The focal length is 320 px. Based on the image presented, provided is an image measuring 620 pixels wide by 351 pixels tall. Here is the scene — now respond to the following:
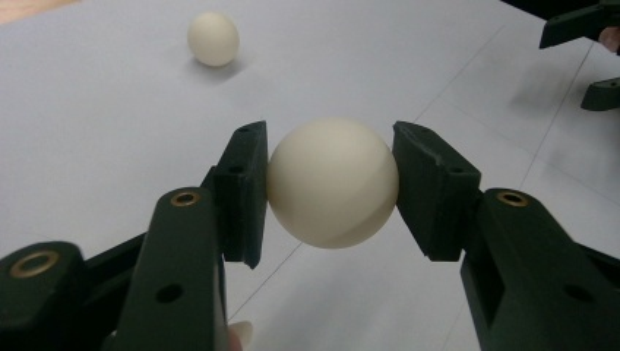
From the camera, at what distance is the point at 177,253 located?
0.061 metres

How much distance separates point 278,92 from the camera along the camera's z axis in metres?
0.256

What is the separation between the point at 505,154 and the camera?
0.255 metres

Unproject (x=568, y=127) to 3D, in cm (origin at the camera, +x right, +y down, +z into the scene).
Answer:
(23.5, -4.3, 28.6)

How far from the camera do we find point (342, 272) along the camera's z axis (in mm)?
179

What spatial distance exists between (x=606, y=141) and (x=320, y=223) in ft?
1.062

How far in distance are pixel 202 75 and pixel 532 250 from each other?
0.825 feet

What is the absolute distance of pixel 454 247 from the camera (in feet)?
0.289

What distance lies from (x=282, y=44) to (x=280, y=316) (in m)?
0.235

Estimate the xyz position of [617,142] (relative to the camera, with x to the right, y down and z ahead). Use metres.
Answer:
(0.276, -0.030, 0.283)

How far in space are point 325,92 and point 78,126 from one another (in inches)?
7.07

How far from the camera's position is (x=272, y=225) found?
19.0 centimetres

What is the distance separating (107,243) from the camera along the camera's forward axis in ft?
0.556

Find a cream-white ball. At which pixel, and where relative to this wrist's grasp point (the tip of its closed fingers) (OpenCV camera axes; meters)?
(332, 182), offset (0.002, 0.007, -0.011)

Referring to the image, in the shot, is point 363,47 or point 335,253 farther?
point 363,47

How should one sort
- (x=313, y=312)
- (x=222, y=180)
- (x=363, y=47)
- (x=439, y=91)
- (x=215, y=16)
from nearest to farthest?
(x=222, y=180)
(x=313, y=312)
(x=215, y=16)
(x=439, y=91)
(x=363, y=47)

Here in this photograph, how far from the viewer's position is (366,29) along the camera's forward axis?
330mm

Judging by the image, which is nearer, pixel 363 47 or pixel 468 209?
pixel 468 209
